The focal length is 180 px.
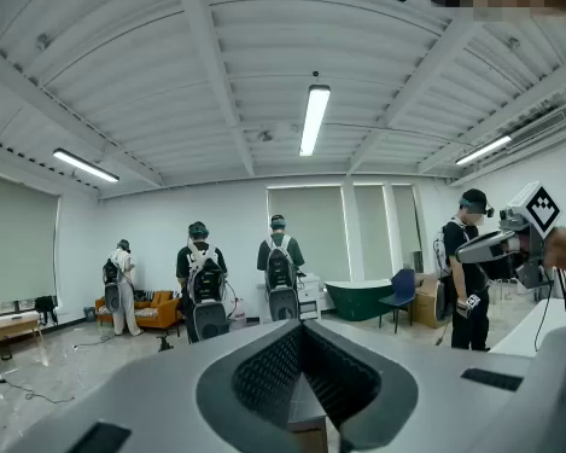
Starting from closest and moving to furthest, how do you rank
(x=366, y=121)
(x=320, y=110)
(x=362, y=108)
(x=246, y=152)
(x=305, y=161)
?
(x=320, y=110), (x=362, y=108), (x=366, y=121), (x=246, y=152), (x=305, y=161)

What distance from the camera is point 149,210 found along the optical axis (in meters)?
3.622

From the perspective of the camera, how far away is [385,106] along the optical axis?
1.922 meters

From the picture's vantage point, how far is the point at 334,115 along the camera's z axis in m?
2.164

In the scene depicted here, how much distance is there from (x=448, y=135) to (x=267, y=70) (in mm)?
3185

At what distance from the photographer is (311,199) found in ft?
12.433

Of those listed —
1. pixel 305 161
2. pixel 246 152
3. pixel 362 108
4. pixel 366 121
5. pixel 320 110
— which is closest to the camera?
pixel 320 110

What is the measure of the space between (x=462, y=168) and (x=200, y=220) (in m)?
6.846

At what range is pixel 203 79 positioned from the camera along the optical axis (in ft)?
4.832

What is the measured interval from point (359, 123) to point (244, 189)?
2463 millimetres

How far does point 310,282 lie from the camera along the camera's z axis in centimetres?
293.7

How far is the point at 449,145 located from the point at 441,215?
1.966 meters

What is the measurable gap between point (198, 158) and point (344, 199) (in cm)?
297.6

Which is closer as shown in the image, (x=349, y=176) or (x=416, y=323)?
(x=416, y=323)

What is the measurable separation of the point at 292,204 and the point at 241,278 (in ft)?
5.858

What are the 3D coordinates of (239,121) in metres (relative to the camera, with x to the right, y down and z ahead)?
(-0.569, -1.316, 2.119)

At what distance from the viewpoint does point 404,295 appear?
2.306 m

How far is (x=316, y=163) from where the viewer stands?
11.589 ft

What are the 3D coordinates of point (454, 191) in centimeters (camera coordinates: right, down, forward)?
(483.4, -103.9, 383.5)

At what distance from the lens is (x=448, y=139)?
7.195 ft

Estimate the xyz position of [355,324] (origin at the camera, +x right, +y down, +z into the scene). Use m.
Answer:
(1.182, 1.655, 2.677)

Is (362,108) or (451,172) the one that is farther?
(451,172)

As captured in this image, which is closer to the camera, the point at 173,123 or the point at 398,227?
the point at 173,123
